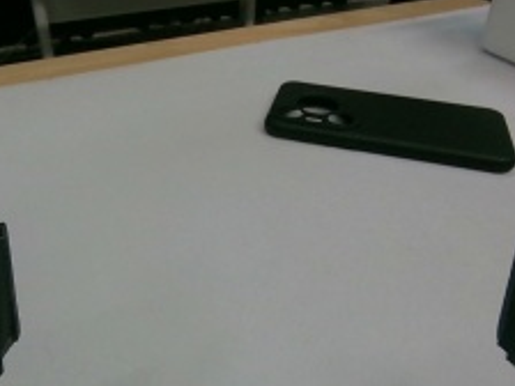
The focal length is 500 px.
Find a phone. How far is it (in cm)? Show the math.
Pixel: (440, 132)
Endpoints: (272, 105), (511, 143)
Size in the image = √((511 − 272)² + (143 − 105)²) = 242 px
True size ≈ 16.0 cm
Depth = focal length × true size / size in the image = 500 × 16.0 / 242 = 33.1 cm
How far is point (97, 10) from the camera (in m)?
1.681
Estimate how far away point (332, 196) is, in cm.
29.5
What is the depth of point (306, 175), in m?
0.311
